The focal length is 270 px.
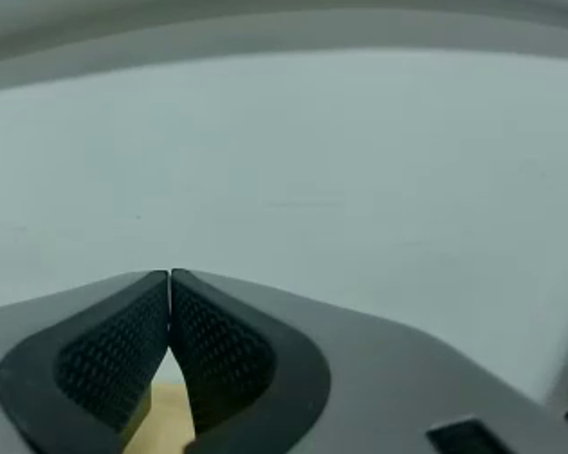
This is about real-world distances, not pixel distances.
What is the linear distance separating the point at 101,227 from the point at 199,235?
18.0 cm

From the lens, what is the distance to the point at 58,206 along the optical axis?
15.84 inches

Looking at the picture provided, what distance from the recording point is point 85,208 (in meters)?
0.411

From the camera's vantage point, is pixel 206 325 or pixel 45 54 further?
pixel 45 54

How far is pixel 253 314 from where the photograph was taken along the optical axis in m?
0.087

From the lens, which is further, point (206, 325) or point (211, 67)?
point (211, 67)

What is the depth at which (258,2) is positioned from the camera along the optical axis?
424 millimetres

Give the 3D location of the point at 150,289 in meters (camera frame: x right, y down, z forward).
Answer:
(-0.047, 0.026, 0.096)

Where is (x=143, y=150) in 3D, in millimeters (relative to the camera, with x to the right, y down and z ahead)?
(-239, -126, 417)

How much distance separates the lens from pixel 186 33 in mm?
409

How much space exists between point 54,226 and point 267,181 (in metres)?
0.411

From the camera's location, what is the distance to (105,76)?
1.285 ft

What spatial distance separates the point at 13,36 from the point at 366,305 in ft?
3.203

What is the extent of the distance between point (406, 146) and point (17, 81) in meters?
0.842

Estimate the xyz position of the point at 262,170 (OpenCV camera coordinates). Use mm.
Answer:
(-33, -91, 448)

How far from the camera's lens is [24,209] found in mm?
391

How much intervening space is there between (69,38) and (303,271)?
681mm

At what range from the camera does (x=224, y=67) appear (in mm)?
426

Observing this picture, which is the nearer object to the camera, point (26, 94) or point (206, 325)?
point (206, 325)

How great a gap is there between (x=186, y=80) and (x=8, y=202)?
473mm

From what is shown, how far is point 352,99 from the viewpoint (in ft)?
1.517
